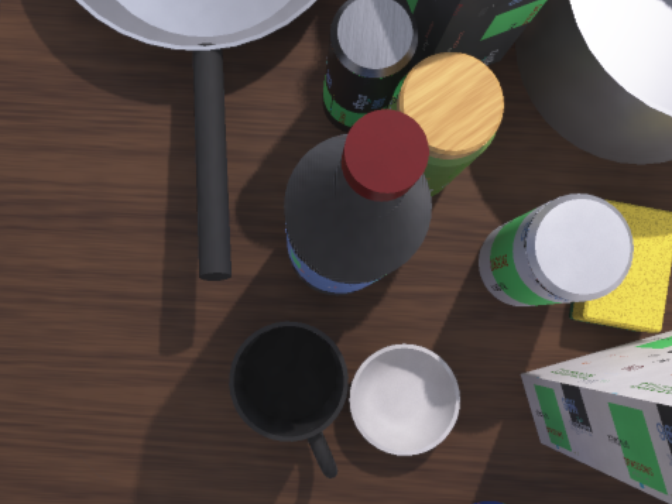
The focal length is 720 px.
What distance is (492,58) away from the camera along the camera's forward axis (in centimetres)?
56.0

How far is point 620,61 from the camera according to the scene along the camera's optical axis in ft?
1.898

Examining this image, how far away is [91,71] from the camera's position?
558 millimetres

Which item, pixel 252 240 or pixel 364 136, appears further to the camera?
pixel 252 240

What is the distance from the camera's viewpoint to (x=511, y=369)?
1.812 ft

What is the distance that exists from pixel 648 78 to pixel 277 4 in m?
0.296

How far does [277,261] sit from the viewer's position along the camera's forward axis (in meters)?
0.551

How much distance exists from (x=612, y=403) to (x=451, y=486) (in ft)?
0.601

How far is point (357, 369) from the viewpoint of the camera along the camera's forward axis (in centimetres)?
54.6

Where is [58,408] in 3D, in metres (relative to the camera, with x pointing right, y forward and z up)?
(-0.210, 0.529, -0.119)

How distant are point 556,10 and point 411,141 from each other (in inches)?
11.22

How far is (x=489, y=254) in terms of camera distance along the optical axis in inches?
20.71

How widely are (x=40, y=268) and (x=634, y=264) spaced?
44.5cm

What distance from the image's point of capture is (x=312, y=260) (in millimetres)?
363

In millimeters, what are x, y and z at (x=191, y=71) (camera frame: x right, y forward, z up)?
(-113, 562, 141)
